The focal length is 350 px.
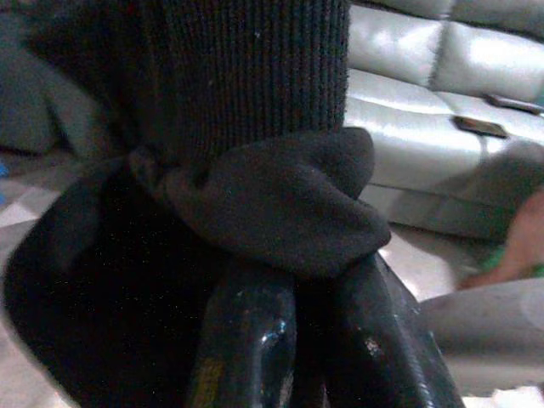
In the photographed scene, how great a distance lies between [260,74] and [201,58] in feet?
0.047

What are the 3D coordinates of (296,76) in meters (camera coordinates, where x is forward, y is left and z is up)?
(0.065, -0.004, 0.024)

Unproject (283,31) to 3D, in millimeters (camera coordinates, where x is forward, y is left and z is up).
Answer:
(62, -2, 32)

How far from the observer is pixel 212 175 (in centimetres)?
7.0

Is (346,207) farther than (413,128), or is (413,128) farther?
(413,128)

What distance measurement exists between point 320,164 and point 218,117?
24mm

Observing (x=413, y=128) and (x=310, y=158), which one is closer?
(x=310, y=158)

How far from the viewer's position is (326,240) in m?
0.062

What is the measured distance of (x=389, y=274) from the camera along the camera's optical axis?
0.064 metres

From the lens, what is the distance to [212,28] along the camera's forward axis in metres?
0.068

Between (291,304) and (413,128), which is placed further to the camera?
(413,128)

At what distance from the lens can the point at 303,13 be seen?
62 millimetres

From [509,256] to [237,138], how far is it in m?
1.027

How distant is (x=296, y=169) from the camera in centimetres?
6.2

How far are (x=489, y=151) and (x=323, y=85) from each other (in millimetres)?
1004

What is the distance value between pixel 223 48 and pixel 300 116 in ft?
0.066

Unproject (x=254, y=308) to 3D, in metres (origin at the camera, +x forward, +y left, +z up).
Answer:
(0.057, 0.003, -0.017)

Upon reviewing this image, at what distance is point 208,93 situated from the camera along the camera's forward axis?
0.072 metres

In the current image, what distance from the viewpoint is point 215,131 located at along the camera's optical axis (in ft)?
0.238

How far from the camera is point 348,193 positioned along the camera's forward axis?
0.067m
